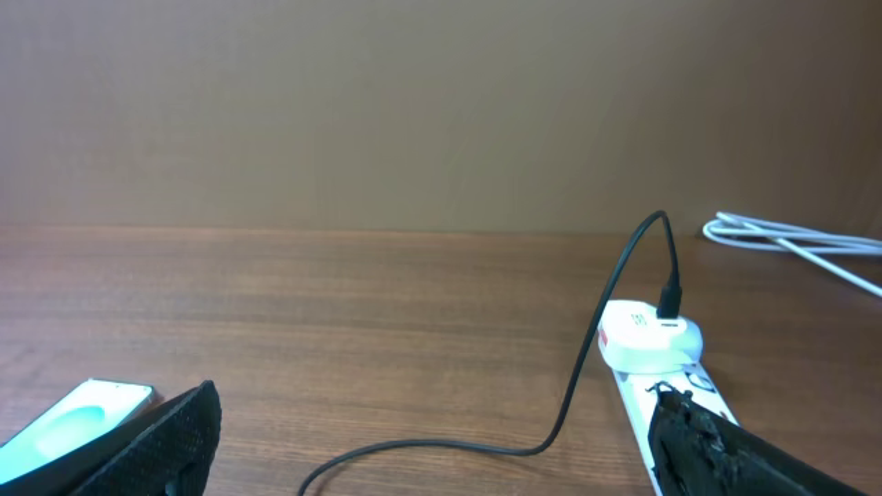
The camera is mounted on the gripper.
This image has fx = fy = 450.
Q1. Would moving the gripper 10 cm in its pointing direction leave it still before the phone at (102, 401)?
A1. yes

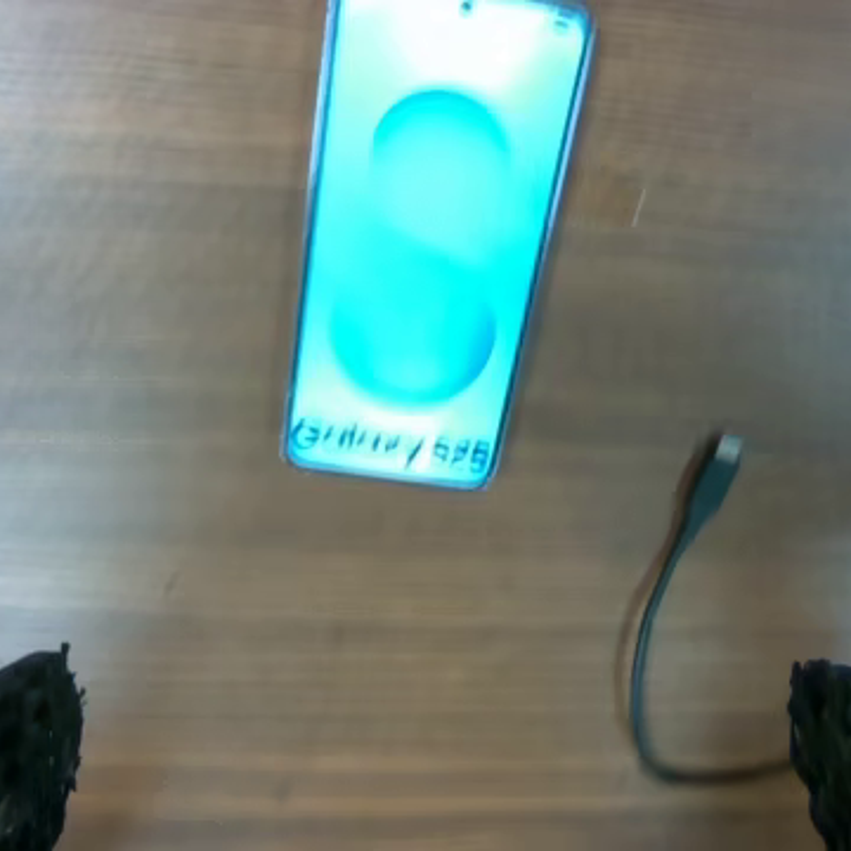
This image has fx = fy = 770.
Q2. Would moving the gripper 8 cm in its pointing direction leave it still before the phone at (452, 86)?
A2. yes

